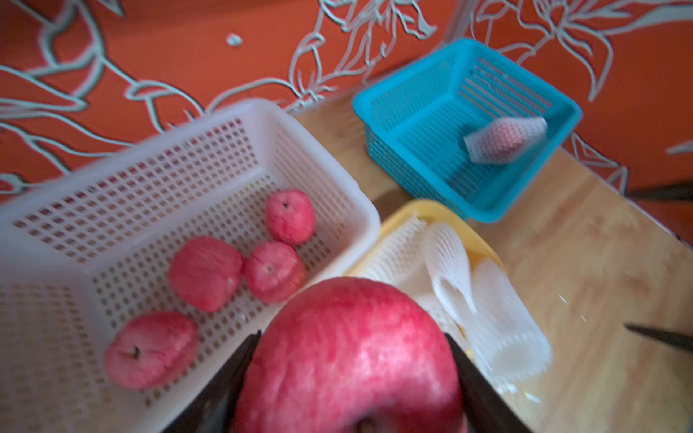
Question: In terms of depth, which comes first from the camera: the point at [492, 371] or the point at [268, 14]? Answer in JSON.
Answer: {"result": "point at [492, 371]"}

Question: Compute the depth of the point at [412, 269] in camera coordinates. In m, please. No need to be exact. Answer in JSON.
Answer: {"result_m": 0.31}

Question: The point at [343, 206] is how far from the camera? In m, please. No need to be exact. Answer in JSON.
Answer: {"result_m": 0.31}

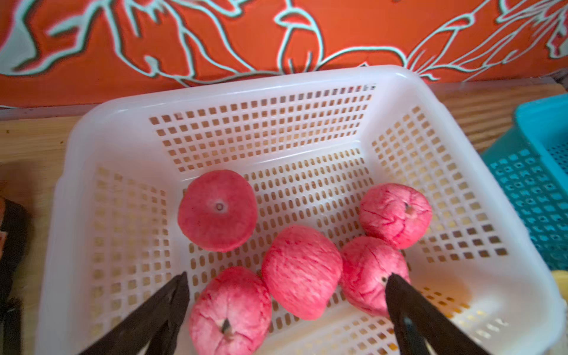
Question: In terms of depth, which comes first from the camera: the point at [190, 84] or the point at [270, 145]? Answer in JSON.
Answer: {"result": "point at [270, 145]"}

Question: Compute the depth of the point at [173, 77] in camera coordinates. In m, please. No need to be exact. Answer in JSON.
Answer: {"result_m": 0.29}

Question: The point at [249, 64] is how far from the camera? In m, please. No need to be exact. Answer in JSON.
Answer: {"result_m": 0.30}

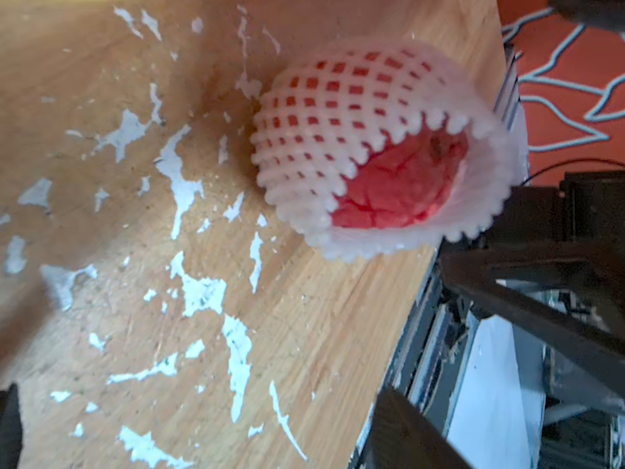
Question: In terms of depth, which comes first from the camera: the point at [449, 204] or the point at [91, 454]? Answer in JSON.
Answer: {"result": "point at [91, 454]"}

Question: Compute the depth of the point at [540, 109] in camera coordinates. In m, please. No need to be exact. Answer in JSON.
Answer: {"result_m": 0.72}

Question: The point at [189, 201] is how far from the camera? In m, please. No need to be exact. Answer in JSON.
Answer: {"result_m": 0.15}

